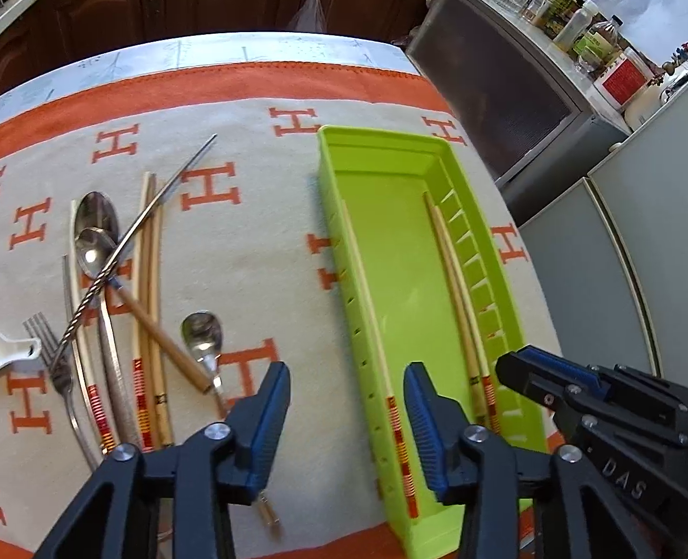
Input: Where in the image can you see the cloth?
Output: <260, 248>
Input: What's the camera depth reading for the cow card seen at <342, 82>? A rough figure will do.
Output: No cow card in this image
